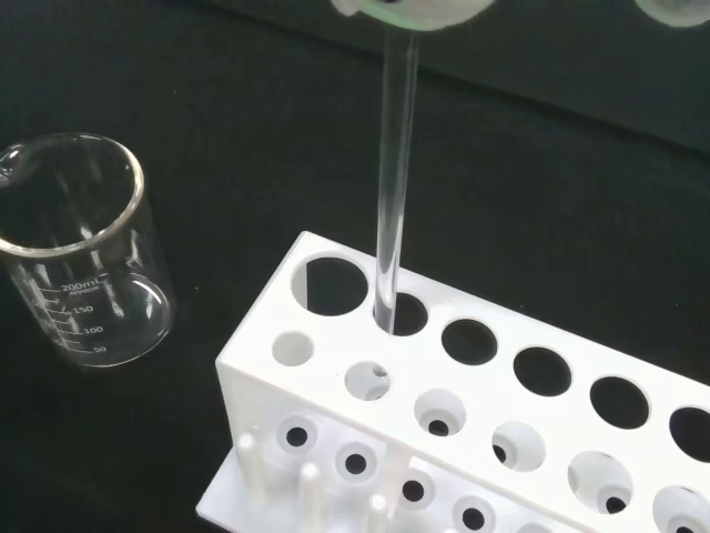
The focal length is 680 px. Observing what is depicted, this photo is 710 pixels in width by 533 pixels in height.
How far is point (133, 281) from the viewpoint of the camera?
0.31m

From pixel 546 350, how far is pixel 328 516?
119mm

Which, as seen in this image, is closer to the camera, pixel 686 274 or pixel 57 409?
pixel 57 409

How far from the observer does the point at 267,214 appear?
1.361ft

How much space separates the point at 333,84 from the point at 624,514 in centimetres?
35.8

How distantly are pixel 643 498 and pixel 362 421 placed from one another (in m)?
0.10

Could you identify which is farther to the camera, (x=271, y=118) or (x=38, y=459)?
(x=271, y=118)

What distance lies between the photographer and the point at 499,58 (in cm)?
51.8

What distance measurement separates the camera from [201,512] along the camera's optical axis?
298 millimetres

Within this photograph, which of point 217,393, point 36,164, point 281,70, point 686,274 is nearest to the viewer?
point 36,164

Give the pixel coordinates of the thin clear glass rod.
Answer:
(394, 189)

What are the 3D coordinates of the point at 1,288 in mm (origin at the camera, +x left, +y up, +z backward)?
(195, -11, -374)

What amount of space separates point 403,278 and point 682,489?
0.12 meters

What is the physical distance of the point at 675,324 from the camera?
0.38 m

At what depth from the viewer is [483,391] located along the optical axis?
0.25 meters

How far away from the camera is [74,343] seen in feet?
1.08

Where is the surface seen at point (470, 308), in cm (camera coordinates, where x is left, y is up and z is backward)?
(-4.4, -1.6, -26.7)

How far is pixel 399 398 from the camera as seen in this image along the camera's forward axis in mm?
242
